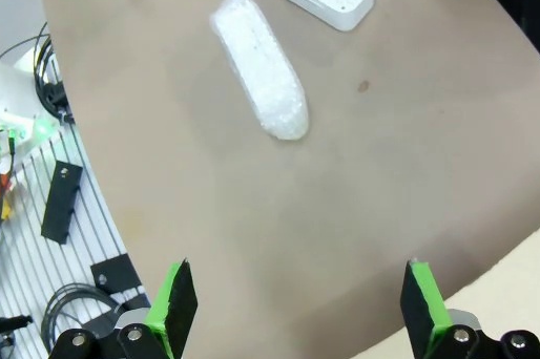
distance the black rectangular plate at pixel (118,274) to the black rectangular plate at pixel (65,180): 20.4 cm
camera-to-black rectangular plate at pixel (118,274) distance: 58.2 cm
